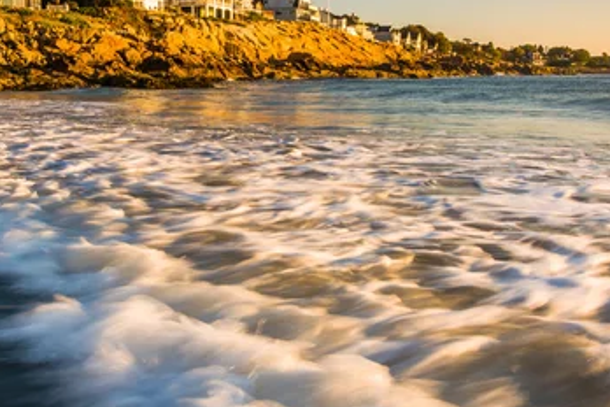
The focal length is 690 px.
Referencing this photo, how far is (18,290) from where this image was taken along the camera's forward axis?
3.76m

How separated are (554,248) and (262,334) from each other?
2.45 metres

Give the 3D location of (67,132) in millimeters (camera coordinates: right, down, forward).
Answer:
(-4548, -1354, 12906)

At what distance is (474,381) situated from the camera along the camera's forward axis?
9.29ft

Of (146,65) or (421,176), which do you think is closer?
(421,176)

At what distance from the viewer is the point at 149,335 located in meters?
3.17

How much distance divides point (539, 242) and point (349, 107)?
66.9 ft

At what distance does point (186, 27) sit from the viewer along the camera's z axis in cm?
6792

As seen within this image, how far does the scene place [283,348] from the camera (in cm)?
308

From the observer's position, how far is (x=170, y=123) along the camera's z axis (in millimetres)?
15506

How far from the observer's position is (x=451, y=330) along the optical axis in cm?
332

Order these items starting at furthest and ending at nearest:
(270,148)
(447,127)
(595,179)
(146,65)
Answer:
(146,65)
(447,127)
(270,148)
(595,179)

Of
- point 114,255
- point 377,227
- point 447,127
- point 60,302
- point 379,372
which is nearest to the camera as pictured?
point 379,372

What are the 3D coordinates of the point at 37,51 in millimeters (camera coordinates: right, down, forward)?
(-19876, -11241, 49519)

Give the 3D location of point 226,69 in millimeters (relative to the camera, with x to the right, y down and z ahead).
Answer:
(-7712, -13236, 67142)

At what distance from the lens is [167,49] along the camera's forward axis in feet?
201

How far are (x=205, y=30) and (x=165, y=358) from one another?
237 ft

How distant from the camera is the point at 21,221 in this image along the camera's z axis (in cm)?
533

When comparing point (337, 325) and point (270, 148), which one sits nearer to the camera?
point (337, 325)

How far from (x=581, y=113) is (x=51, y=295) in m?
22.3

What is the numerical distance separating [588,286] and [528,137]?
992 centimetres

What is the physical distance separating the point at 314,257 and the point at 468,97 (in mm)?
33700

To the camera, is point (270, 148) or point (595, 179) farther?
point (270, 148)
